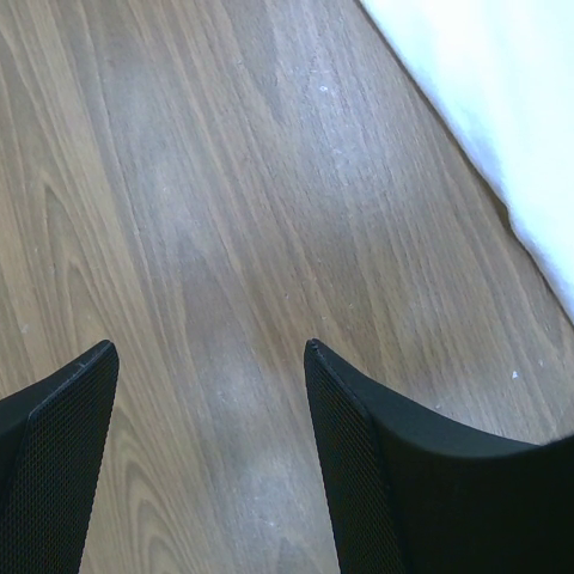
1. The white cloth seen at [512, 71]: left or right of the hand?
Right.
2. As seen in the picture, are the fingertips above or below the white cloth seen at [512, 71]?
Below.
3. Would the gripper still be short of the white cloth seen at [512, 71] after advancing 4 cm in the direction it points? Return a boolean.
True
